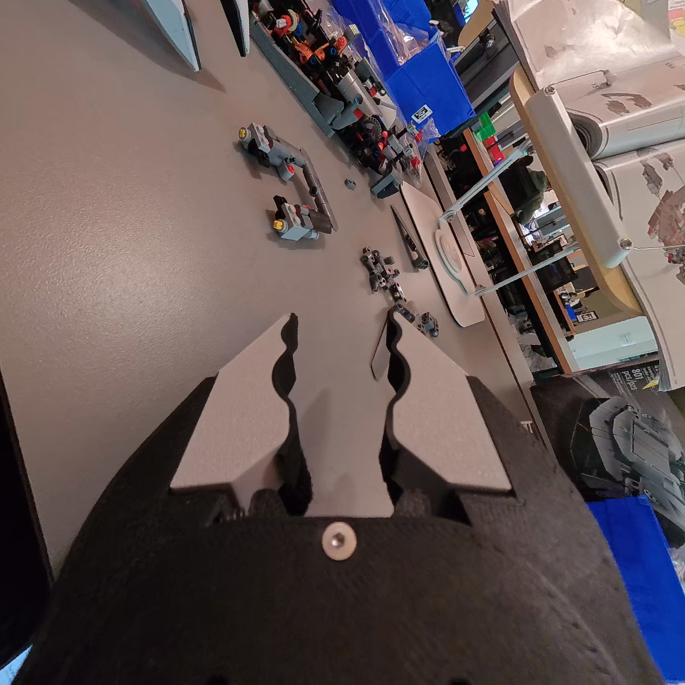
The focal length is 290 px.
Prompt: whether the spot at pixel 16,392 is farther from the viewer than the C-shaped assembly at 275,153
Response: no

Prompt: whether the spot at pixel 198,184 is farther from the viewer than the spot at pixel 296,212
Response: no

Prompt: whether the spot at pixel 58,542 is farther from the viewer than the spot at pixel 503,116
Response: no

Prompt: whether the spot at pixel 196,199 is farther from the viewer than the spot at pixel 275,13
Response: no

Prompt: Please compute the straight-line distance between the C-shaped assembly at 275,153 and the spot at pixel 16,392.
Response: 0.184 meters

